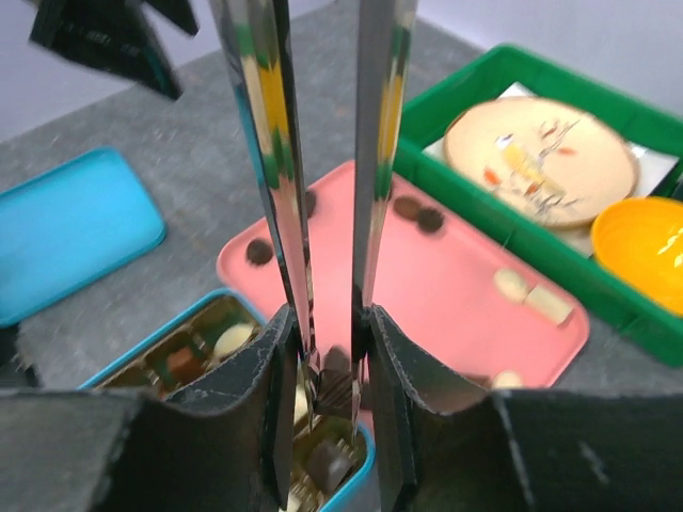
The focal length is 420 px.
Identify whichever of point (238, 395) and point (323, 209) lies farther from the camera.
Point (323, 209)

Which is the closer of the two, point (257, 344) or point (232, 142)?
Point (257, 344)

point (65, 404) or point (552, 24) nearer to camera
Point (65, 404)

